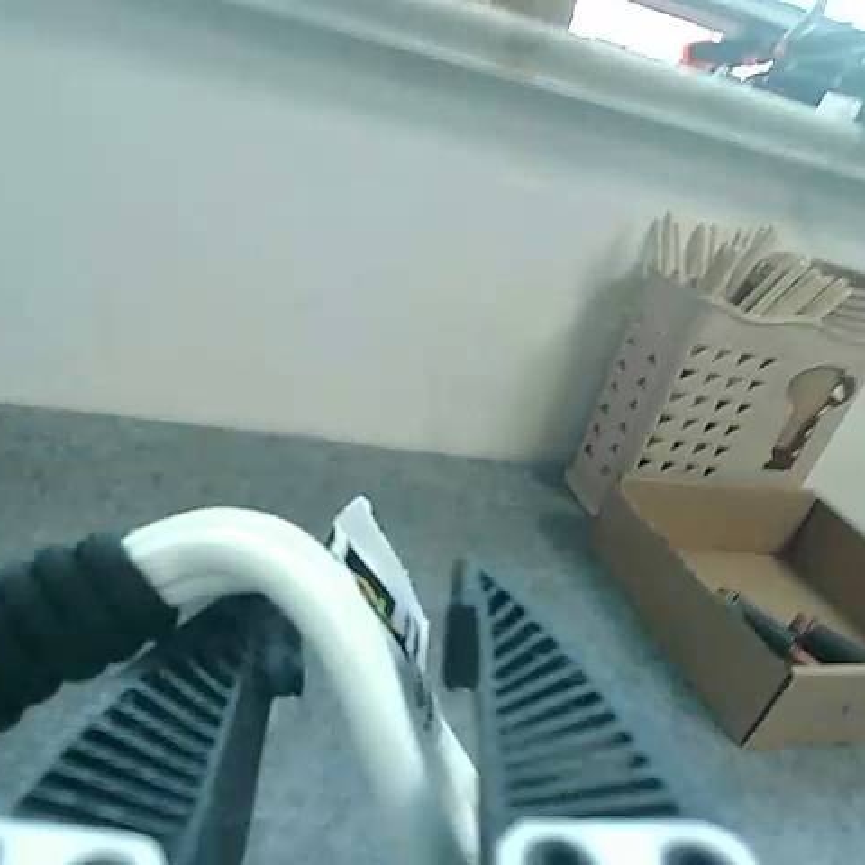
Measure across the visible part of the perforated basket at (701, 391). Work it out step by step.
Real size ≈ 15.4 cm
Opposite edges: (604, 387), (826, 444)
Size in the image = √((826 − 604)² + (444 − 387)²) = 229 px
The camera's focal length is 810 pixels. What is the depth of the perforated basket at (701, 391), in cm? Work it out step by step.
Distance = focal length × real size / size in the image = 810 × 15.4 / 229 = 54.5 cm
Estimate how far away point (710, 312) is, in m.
0.487
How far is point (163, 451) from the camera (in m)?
0.497
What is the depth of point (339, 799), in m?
0.304
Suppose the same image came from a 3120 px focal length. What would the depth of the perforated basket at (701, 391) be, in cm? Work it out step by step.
Distance = focal length × real size / size in the image = 3120 × 15.4 / 229 = 209.8 cm
